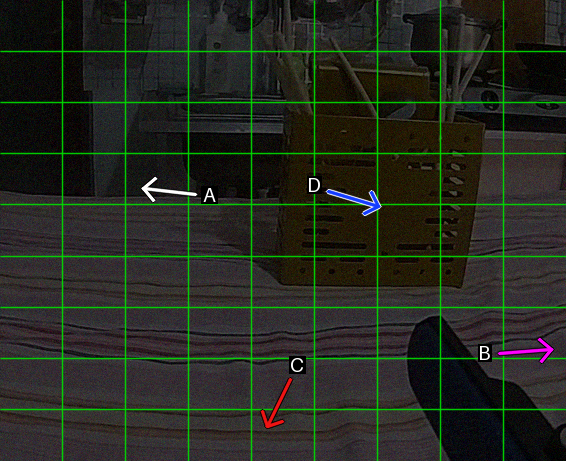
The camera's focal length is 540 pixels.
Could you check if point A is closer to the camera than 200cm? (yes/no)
Yes.

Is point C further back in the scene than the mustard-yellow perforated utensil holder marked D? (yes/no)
No.

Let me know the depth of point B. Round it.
33cm.

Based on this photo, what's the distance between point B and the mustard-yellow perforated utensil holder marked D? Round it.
17cm.

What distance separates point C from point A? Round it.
150cm.

